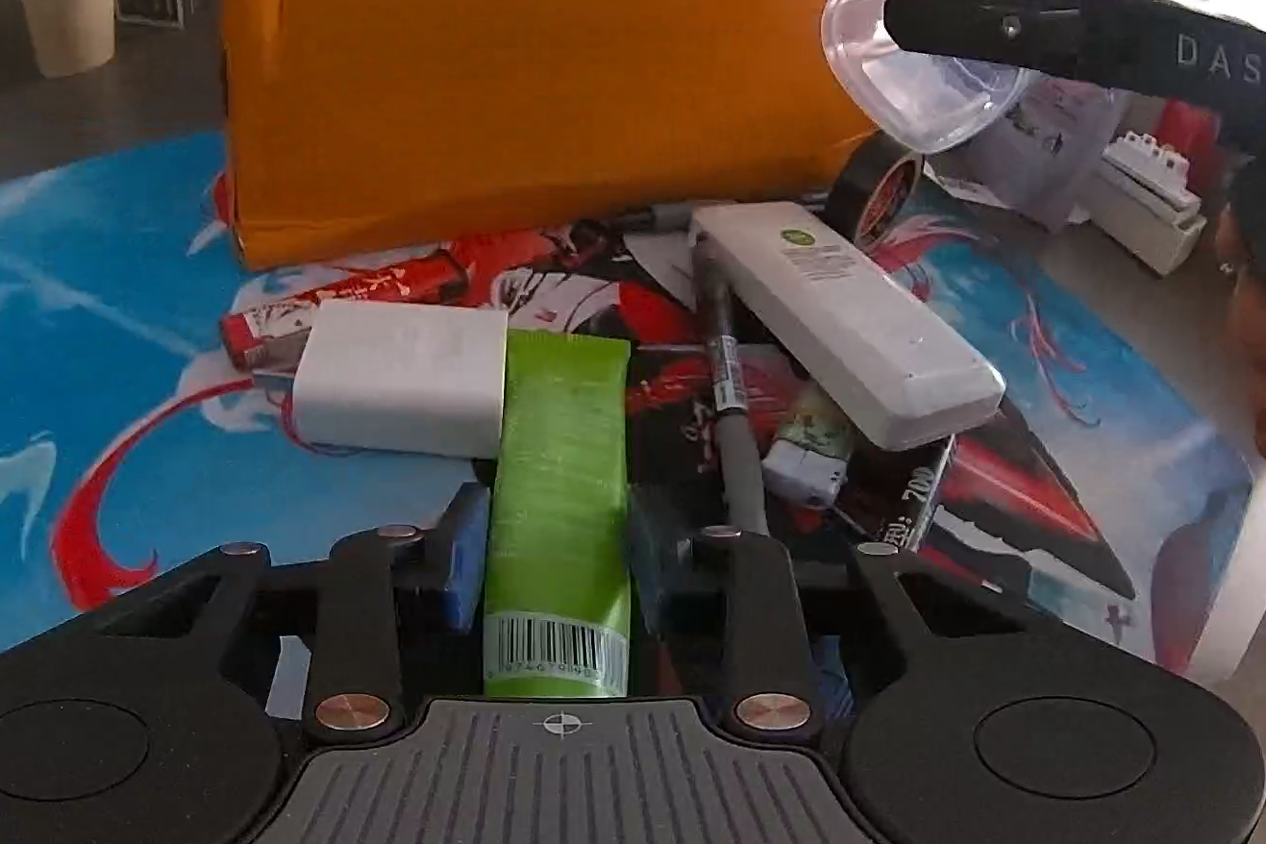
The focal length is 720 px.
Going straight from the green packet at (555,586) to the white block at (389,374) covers 2.9 inches.
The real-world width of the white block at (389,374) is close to 2.1 inches.
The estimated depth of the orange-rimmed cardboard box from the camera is 8.1 inches.
